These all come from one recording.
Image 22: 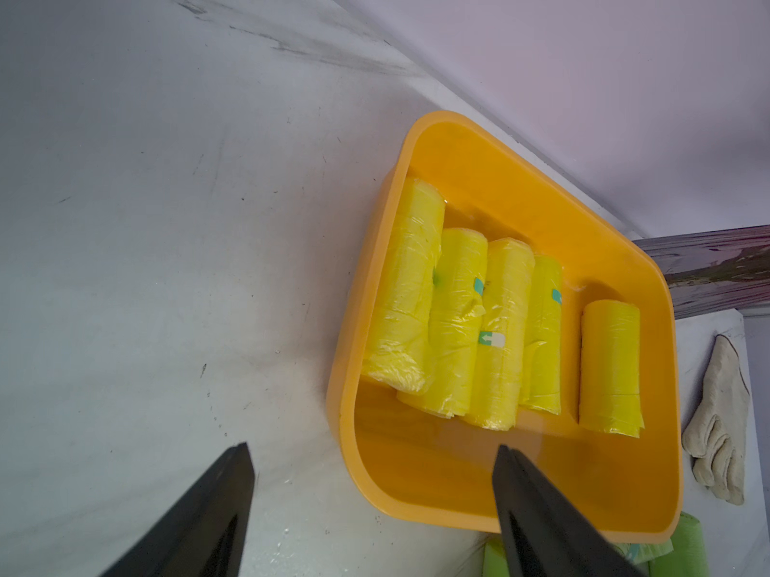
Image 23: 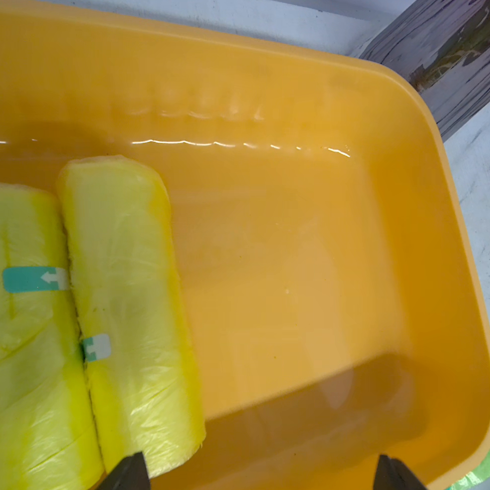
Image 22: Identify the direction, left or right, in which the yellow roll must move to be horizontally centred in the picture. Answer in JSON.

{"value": "left"}

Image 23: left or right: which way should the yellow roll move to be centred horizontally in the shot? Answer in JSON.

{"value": "right"}

